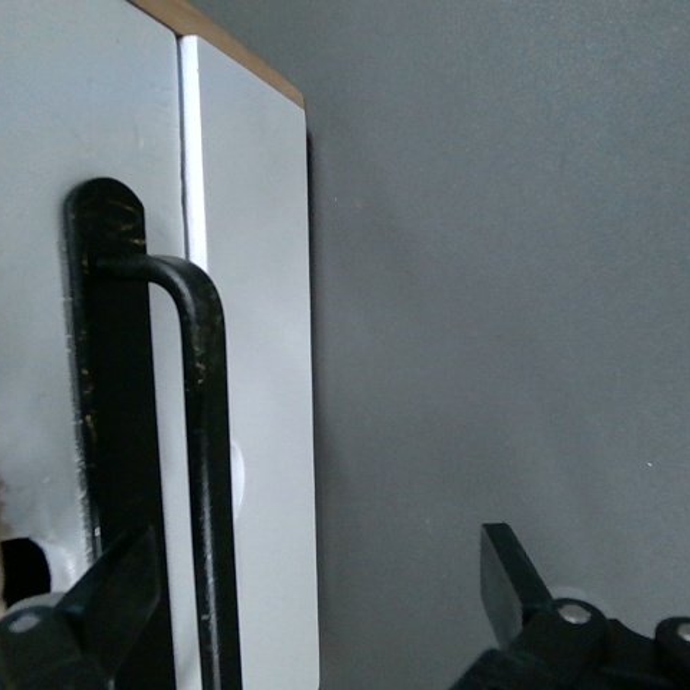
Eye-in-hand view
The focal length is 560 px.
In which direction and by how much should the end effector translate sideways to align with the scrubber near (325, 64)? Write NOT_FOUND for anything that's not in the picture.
NOT_FOUND

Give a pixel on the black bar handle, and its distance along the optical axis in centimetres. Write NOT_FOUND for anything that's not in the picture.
(200, 433), 15.2cm

